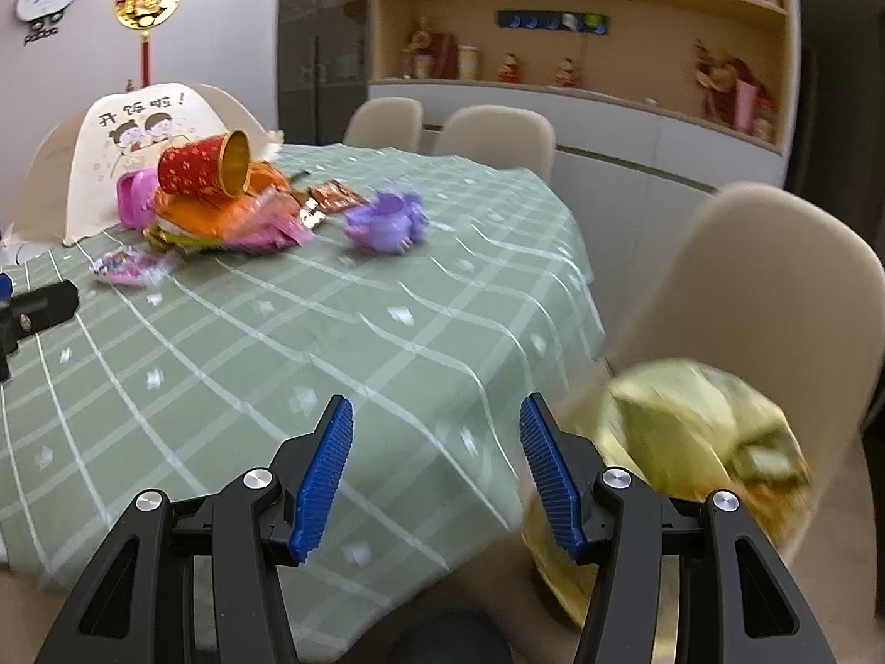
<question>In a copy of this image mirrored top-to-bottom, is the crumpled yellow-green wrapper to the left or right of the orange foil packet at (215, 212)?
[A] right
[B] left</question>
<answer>[A]</answer>
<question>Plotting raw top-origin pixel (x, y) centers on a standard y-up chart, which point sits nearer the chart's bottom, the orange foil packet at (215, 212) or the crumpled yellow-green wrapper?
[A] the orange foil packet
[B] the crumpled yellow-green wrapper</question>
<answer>[A]</answer>
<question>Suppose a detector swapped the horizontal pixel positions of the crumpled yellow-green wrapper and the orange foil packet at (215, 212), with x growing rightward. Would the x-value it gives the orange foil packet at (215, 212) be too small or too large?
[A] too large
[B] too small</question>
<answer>[A]</answer>
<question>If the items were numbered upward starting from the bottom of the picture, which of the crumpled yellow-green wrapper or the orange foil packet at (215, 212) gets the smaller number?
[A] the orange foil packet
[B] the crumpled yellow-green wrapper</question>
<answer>[B]</answer>
